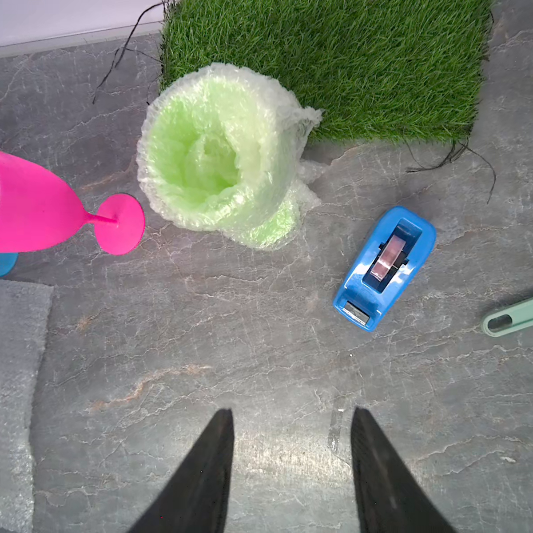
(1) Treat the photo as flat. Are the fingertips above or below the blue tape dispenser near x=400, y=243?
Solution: Below
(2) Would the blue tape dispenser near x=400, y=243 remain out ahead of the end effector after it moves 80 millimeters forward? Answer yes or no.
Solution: Yes
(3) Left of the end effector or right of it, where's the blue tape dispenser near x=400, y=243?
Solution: right
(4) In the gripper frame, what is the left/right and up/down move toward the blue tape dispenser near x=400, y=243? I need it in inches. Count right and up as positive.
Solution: 3.9, -0.9
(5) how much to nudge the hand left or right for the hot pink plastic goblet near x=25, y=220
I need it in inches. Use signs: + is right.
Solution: -8.6
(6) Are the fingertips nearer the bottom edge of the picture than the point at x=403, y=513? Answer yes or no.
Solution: No
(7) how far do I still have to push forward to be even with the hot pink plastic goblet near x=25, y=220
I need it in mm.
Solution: 167
